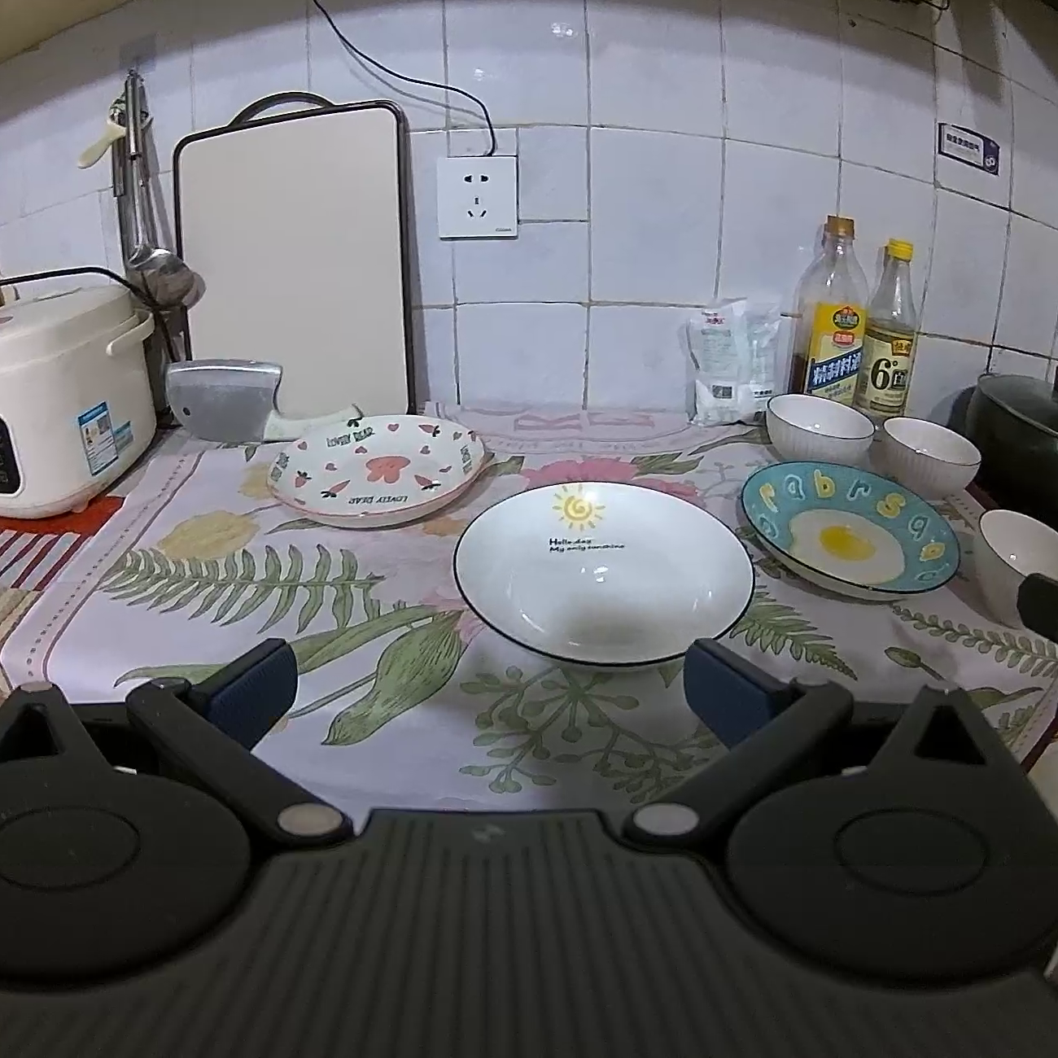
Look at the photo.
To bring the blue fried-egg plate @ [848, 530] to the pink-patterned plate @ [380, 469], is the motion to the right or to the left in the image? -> Left
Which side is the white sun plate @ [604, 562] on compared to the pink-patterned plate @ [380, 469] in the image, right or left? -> Right
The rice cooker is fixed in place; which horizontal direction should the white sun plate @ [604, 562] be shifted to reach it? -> Left
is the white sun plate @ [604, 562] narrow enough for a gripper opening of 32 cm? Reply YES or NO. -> YES
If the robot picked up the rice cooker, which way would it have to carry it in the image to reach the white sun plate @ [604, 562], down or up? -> Down
